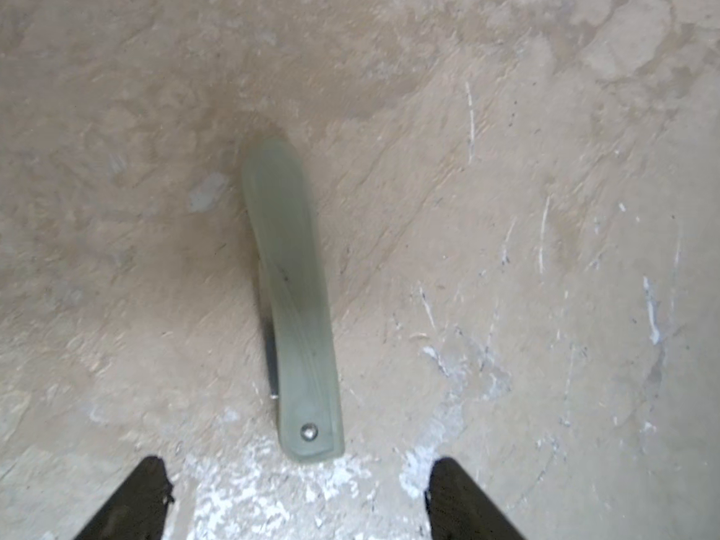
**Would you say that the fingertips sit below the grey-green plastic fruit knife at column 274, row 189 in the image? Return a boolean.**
True

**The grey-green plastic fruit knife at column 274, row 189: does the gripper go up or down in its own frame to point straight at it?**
up

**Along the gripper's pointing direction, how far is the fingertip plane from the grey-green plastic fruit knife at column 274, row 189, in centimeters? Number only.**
7.2

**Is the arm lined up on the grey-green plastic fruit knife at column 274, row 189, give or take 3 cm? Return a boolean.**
False

